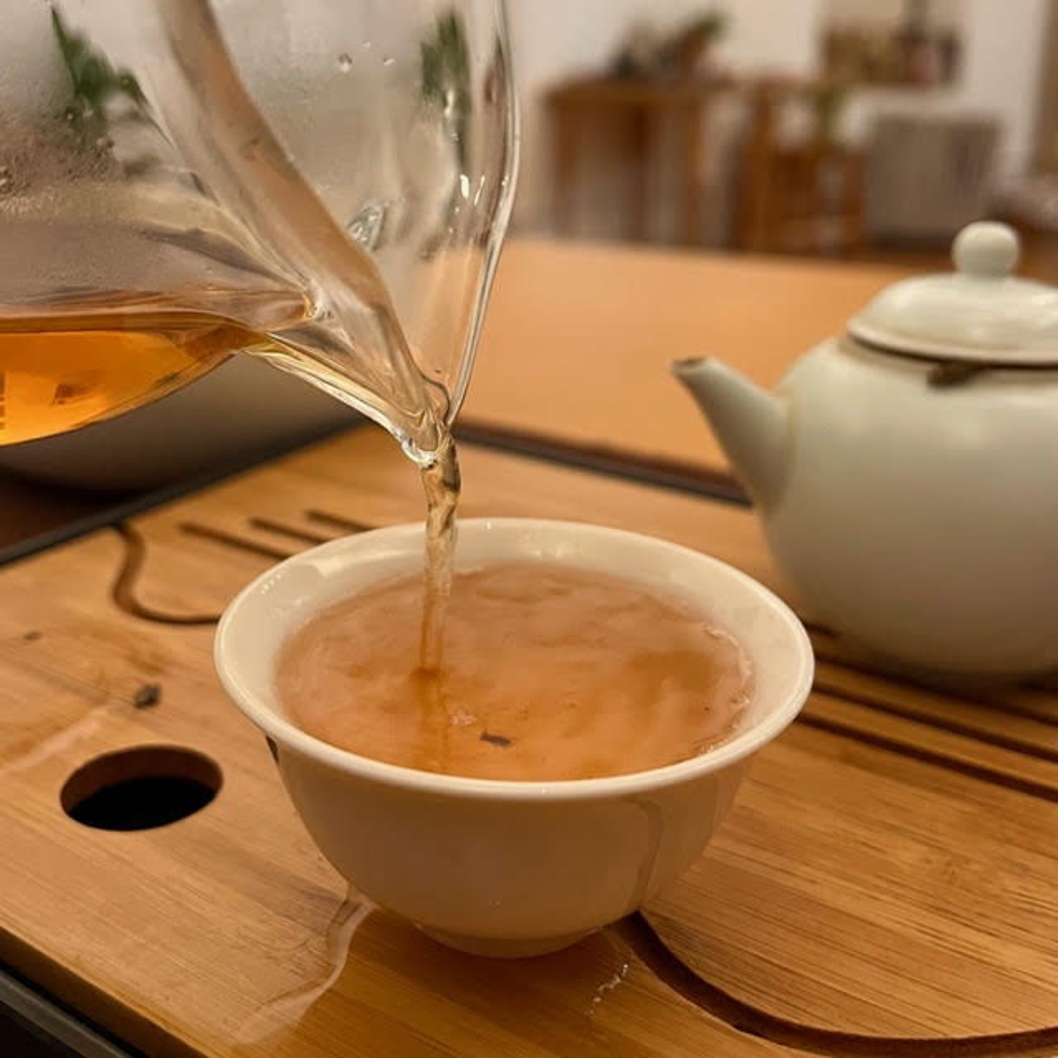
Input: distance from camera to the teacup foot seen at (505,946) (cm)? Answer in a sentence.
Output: The depth of the teacup foot seen at (505,946) is 24.2 centimetres.
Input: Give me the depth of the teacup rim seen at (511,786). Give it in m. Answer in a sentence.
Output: Relative to the camera, the teacup rim seen at (511,786) sits at a depth of 0.219 metres.
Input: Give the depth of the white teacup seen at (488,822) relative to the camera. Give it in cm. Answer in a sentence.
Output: The camera sees the white teacup seen at (488,822) at a depth of 22.2 centimetres.
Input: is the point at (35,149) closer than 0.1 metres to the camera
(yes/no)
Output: No
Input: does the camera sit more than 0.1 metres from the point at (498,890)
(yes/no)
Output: Yes
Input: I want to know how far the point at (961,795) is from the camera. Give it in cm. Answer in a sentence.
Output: The distance from the camera to the point at (961,795) is 28.5 centimetres.
